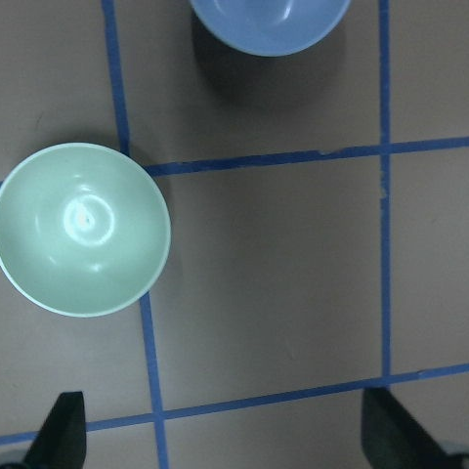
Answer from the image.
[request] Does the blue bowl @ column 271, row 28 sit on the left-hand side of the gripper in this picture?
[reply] No
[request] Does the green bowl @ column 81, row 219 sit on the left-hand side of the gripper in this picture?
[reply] Yes
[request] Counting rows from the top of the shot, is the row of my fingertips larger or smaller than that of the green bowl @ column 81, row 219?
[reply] Larger
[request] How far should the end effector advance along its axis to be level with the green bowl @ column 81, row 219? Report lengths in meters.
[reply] About 0.246 meters
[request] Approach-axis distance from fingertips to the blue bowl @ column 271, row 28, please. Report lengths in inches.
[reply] About 9.8 inches
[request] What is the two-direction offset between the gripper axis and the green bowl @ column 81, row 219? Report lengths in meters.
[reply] 0.106 meters left, then 0.045 meters up
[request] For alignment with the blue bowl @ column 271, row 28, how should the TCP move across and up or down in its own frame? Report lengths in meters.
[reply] 0.058 meters right, then 0.207 meters up
